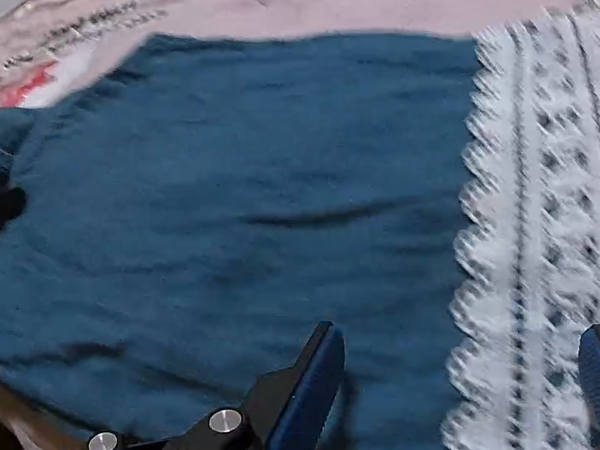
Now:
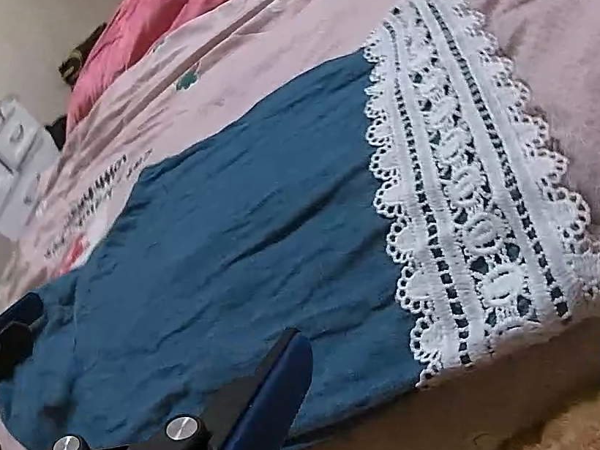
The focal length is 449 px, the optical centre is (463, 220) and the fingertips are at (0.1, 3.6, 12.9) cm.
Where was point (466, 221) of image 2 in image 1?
[560, 325]
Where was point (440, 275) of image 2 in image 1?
[509, 368]
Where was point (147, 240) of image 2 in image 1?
[130, 124]
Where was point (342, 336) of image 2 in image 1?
[361, 386]
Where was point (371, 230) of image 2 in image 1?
[439, 278]
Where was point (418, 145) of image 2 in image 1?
[528, 204]
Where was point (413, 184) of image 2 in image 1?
[510, 247]
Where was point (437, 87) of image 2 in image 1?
[568, 148]
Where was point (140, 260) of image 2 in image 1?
[114, 147]
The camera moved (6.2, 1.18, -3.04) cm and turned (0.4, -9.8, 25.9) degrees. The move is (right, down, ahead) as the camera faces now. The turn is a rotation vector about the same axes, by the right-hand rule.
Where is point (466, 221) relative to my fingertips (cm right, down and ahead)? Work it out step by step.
In image 1: (560, 325)
Lens distortion: small
Corrected for the turn = (560, 325) rotated by (-0.4, 9.8, -25.9) degrees = (682, 261)
Shift in x = 682 - 466 = 216 px
Pixels from centre = 682 - 463 = 219 px
Depth = (focal length × move right - pixels from centre × move ahead) / shift = (449 × 6.2 - 219 × (-3.04)) / 216 = (2783.8 - (-665.76)) / 216 = 3449.56 / 216 = 16.0 cm
Right of the camera = (x - centre x) × depth / focal length = (466 - 463) × 16.0 / 449 = 0.1 cm
Down from the camera = (y - centre y) × depth / focal length = (221 - 220) × 16.0 / 449 = 0.0 cm
Offset = (right, down, depth) - fingertips = (0.1, 0.0, 16.0) - (0.1, 3.6, 12.9) = (0.0, -3.6, 3.1) cm
Would closing now pinch that exact spot? no
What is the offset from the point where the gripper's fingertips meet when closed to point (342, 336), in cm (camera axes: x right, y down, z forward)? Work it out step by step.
In image 1: (361, 386)
Lens distortion: large, but it has little effect on this depth
Corrected for the turn = (361, 386) rotated by (-0.4, 9.8, -25.9) degrees = (519, 399)
Shift in x = 519 - 342 = 177 px
Pixels from centre = 519 - 463 = 56 px
Depth = (focal length × move right - pixels from centre × move ahead) / shift = (449 × 6.2 - 56 × (-3.04)) / 177 = (2783.8 - (-170.24)) / 177 = 2954.04 / 177 = 16.7 cm
Right of the camera ≈ -4.7 cm
Down from the camera ≈ 4.5 cm
Offset = (right, down, depth) - fingertips = (-4.7, 4.5, 16.7) - (0.1, 3.6, 12.9) = (-4.8, 0.9, 3.8) cm
Would closing now pinch that exact spot? no
